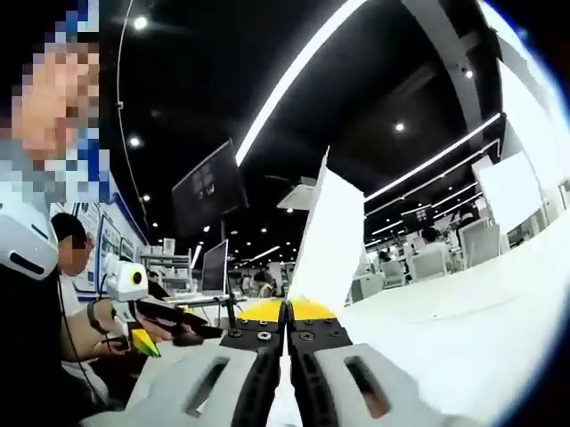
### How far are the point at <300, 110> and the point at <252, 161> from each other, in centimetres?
Around 122.1 cm.

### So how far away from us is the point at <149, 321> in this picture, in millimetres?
Around 256 mm.

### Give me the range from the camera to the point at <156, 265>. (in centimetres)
Around 411.2 cm.

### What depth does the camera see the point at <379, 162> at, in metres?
Around 3.360 m.

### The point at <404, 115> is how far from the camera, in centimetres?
Around 225.4 cm.

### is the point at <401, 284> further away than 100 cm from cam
Yes.

